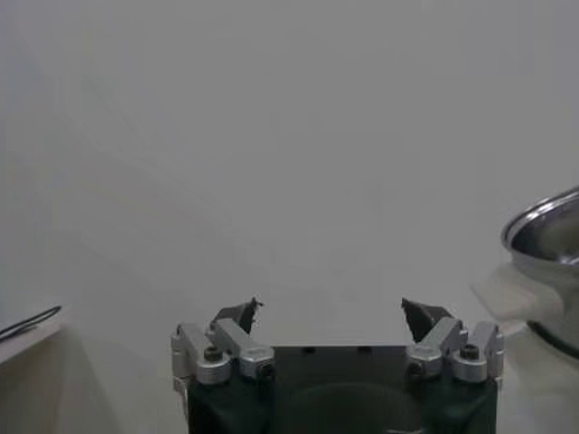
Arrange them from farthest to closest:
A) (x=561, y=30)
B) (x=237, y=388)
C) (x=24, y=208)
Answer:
1. (x=24, y=208)
2. (x=561, y=30)
3. (x=237, y=388)

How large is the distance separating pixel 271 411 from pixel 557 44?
1.974 feet

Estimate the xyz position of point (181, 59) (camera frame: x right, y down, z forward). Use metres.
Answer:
(-0.153, -0.222, 0.555)

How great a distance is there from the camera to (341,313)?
0.603m

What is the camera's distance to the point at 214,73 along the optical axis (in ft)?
1.816

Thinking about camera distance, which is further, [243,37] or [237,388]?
[243,37]

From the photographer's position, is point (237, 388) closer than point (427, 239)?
Yes

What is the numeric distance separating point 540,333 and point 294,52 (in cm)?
44.5

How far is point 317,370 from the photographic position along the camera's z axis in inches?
6.14

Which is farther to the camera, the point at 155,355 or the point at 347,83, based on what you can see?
the point at 155,355

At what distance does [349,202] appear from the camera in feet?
1.861

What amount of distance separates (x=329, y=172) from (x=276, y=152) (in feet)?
0.269

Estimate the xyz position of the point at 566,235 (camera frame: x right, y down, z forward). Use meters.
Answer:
(0.282, 0.018, 0.376)

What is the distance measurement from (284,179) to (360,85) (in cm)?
17.0

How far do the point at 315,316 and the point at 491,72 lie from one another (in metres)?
0.436

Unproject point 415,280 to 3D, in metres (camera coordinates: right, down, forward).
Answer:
(0.193, 0.096, 0.581)

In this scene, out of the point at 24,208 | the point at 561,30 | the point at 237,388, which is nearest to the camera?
the point at 237,388

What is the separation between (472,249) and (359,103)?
273mm

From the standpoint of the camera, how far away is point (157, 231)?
0.606m

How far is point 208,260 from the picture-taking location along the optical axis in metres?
0.606

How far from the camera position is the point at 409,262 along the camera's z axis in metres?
0.577

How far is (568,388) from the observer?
272 millimetres

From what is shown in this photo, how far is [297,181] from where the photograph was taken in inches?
22.38
